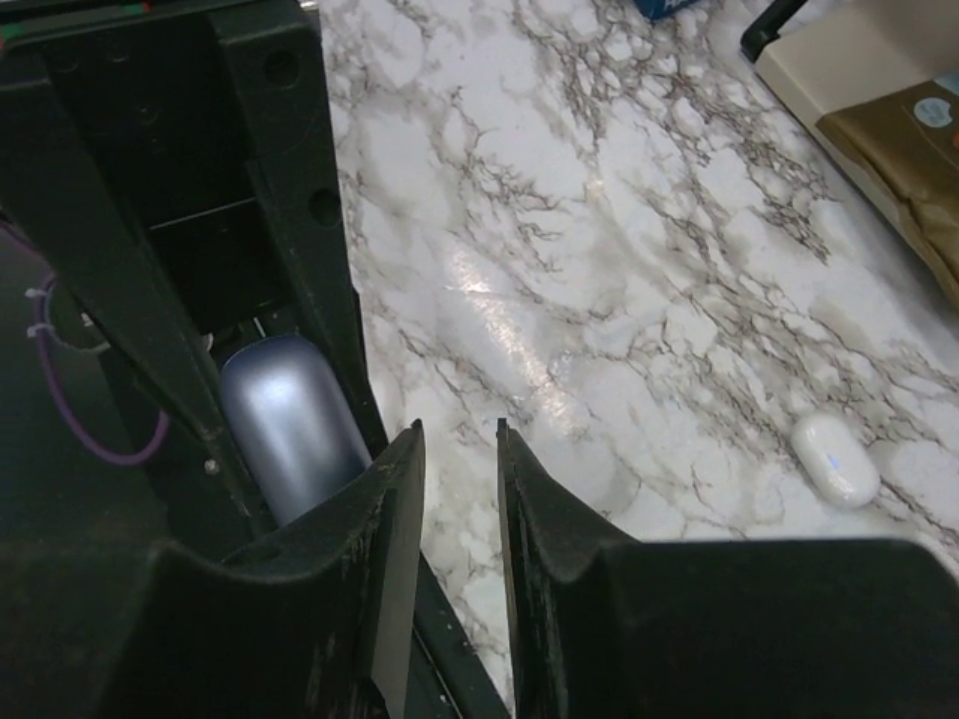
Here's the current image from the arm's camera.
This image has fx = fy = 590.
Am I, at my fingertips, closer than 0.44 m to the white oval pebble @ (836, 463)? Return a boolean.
True

